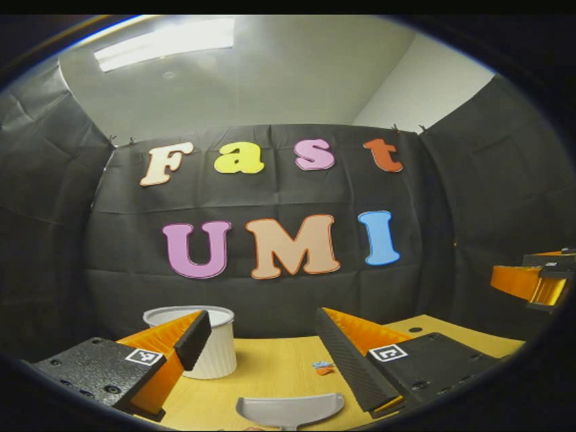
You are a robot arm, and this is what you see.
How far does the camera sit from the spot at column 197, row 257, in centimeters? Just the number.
62.2
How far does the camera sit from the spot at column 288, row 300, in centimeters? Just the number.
62.4
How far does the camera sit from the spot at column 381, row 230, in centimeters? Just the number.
69.4
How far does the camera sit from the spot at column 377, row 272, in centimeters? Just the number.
66.7
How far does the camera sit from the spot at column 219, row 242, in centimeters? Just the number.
63.6
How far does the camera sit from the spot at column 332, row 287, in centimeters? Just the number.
64.3
